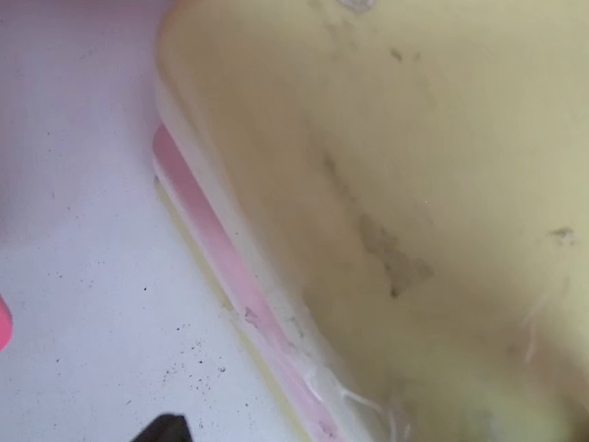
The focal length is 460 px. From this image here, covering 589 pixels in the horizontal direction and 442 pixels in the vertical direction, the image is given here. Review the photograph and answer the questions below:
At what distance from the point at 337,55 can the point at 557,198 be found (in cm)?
5.6

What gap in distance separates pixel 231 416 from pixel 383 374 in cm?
23.3

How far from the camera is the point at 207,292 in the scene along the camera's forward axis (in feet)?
0.978

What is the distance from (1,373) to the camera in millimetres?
274

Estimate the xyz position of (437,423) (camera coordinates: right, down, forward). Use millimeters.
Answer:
(26, 34, 82)

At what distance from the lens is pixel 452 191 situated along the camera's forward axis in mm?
86

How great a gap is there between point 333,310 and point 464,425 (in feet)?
0.106

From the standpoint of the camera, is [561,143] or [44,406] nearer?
[561,143]

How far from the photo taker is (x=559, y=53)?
96mm

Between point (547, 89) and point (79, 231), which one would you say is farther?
point (79, 231)

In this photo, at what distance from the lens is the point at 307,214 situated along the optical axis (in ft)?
0.261

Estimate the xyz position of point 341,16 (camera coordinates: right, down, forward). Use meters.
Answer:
(0.009, -0.036, 0.084)

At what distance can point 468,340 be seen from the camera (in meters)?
0.084

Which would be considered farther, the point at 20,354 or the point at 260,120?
the point at 20,354

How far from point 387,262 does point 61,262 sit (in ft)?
0.797

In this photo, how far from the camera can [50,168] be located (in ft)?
0.943

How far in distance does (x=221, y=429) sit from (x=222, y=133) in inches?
9.71

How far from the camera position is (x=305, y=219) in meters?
0.080

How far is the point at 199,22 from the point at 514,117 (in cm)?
6.4

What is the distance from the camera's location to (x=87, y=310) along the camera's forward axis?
0.284 m

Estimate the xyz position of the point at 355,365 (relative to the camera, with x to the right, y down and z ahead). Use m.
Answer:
(0.011, 0.023, 0.080)
